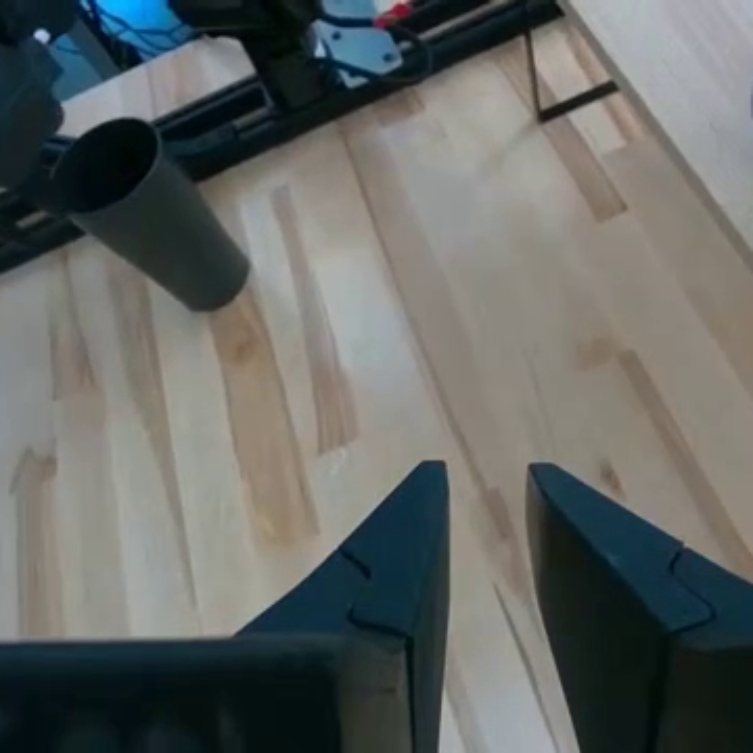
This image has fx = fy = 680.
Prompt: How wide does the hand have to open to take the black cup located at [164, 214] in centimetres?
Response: 7.0

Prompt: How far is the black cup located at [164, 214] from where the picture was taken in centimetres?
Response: 42.4

